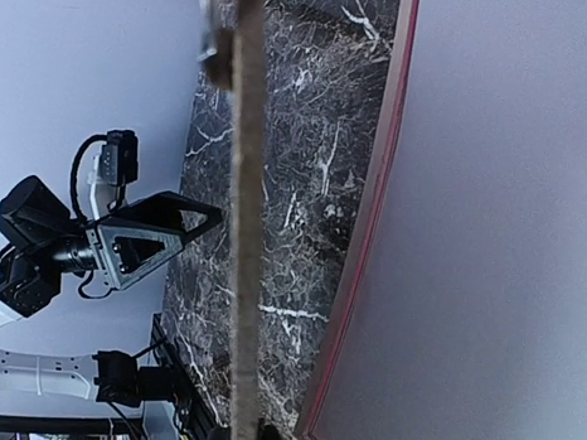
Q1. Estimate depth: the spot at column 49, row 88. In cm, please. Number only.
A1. 69.3

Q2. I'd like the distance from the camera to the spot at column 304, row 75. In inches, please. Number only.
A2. 17.9

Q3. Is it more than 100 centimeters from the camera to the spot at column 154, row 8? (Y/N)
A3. N.

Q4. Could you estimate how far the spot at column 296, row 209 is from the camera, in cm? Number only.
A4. 44.1

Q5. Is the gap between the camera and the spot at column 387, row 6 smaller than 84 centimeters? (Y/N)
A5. Y.

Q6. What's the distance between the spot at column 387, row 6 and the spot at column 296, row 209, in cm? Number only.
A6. 21.7

